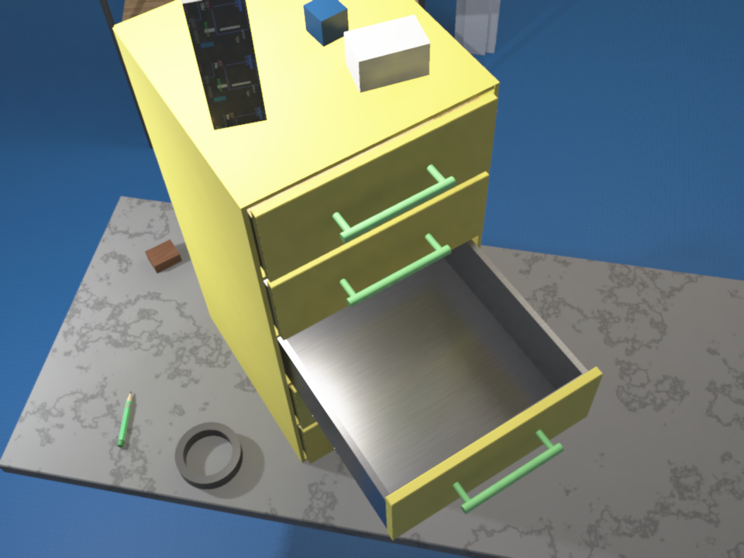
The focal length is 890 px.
Operator: Please tell me the depth of the pencil at (125, 421) as seen from the camera.
Robot: 1.42 m
Operator: Checking: how far is the block at (387, 53) from my camera right now?
Robot: 0.92 m
Operator: What's the distance to point (239, 520) from the camera position?
Robot: 1.95 m
Operator: camera to point (597, 86) distance pls
Robot: 2.68 m
Operator: Quick one: depth of point (115, 540)?
Robot: 1.94 m
